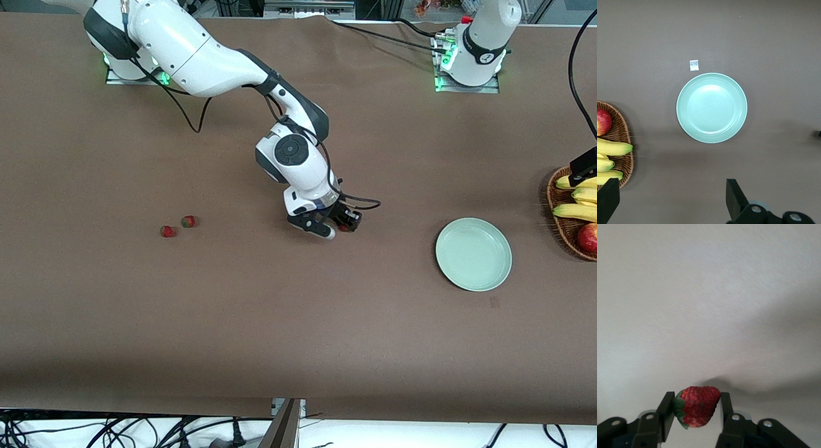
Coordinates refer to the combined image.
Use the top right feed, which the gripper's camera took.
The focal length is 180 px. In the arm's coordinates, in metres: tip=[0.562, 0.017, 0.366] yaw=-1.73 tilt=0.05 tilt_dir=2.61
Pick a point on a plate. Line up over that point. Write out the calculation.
Plate: at (711, 107)
Going straight down, the gripper lands at: (683, 119)
Error right in the image ≈ 0.080 m
Error up in the image ≈ 0.030 m
Image right, in the arm's axes = (cos(yaw), sin(yaw)) = (cos(-1.73), sin(-1.73)) = (-0.159, -0.987)
Image up, in the arm's axes = (-sin(yaw), cos(yaw)) = (0.987, -0.159)
Move = error right × image right + error up × image up = 0.080 × (-0.159, -0.987) + 0.030 × (0.987, -0.159) = (0.017, -0.084) m
New position = tip + move = (0.562, 0.017) + (0.017, -0.084) = (0.579, -0.067) m
Length of the move = √(0.017² + (-0.084)²) = 0.086 m
Lined up already (within 0.02 m)? 0.086 ≥ 0.02, so no
